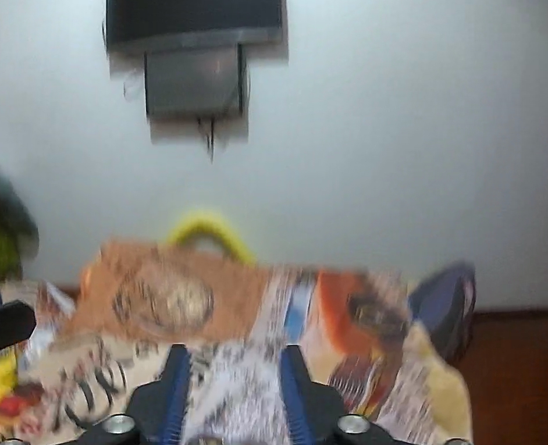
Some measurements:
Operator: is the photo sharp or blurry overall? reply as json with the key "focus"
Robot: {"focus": "blurry"}
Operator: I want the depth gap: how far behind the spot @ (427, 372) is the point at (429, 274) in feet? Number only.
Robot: 3.4
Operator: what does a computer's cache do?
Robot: it keeps recently or often used data close at hand so it can be fetched faster.
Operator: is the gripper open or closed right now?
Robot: it's open, with a clear gap between the two fingers.
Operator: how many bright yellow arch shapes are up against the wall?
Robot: just one
